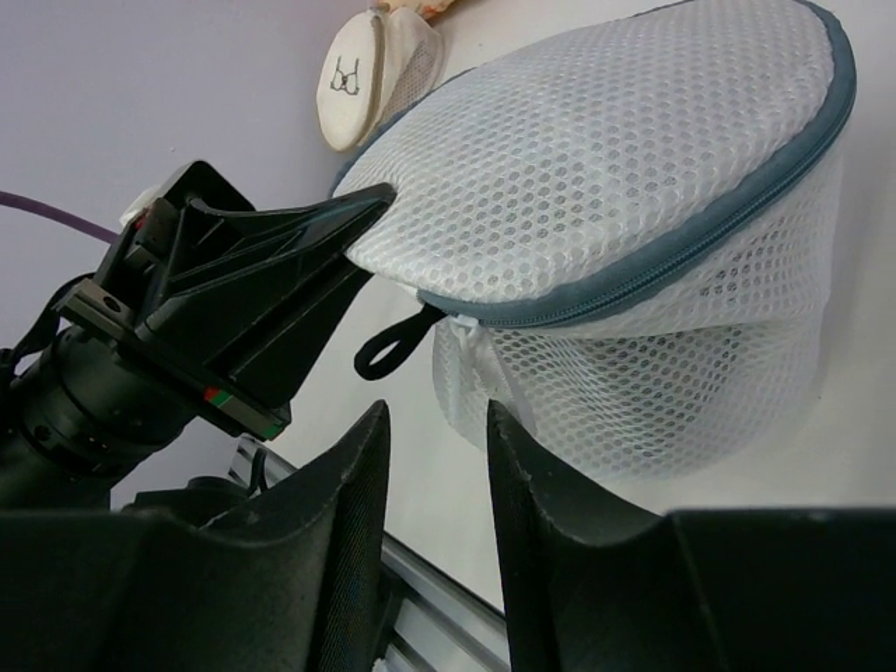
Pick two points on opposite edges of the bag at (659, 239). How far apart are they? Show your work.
Real size ≈ 13.1 cm
Edges: (361, 239), (832, 239)
Size in pixels = 832 - 361 = 471 px
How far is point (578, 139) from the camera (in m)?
0.135
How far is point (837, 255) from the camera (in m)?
0.233
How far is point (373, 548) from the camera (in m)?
0.105
